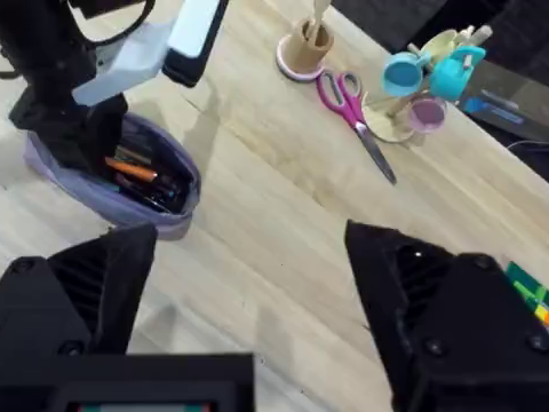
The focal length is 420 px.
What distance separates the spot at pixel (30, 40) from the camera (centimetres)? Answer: About 29.0 centimetres.
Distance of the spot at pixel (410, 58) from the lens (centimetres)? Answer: About 58.1 centimetres.
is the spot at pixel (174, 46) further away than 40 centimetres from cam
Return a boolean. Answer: False
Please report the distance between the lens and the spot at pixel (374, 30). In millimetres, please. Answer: About 1891 millimetres.
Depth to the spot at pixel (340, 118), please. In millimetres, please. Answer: About 662 millimetres.
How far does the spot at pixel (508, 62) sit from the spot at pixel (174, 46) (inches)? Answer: About 88.8 inches.
